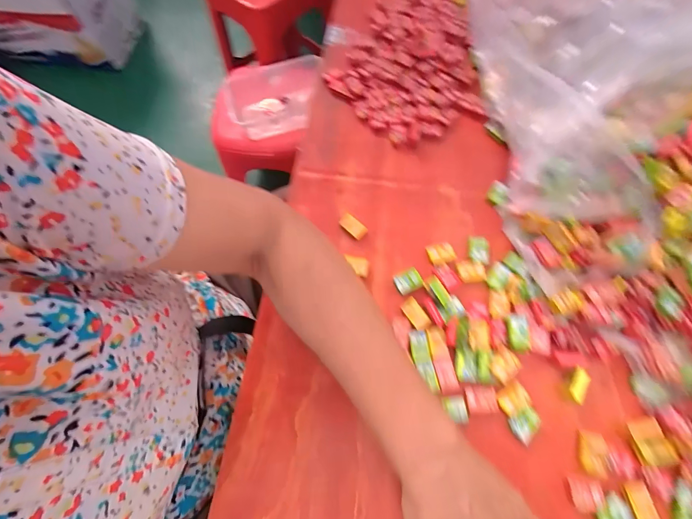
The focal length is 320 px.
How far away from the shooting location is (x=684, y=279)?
278 mm

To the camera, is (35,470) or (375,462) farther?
(375,462)

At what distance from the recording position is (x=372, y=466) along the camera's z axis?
10.90 inches

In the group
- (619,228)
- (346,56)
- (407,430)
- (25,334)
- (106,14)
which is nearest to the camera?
(25,334)

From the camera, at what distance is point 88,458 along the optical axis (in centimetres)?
19.0

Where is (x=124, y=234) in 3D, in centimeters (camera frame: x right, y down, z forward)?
(-11.2, -1.3, 16.1)

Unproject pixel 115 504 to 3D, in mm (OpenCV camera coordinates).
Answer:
(-145, 155, 204)

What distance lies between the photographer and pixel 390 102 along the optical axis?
1.284 feet

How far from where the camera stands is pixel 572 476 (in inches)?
10.11

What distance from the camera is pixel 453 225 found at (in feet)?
1.119

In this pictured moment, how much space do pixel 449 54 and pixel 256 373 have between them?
436mm

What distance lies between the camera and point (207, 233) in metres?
0.218

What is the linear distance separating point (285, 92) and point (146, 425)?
785 millimetres

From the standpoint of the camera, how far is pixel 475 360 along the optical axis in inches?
11.23

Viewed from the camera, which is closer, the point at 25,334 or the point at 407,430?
the point at 25,334

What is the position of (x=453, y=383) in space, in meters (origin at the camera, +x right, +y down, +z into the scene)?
(0.096, 0.111, 0.284)

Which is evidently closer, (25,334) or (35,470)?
(25,334)

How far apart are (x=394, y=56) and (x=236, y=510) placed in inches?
20.44

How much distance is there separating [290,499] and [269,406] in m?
0.074

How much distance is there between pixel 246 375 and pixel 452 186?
29.3cm

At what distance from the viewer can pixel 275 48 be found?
996mm

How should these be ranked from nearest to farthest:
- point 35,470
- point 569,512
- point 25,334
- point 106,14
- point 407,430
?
point 25,334
point 35,470
point 407,430
point 569,512
point 106,14

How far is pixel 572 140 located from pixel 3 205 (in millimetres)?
390
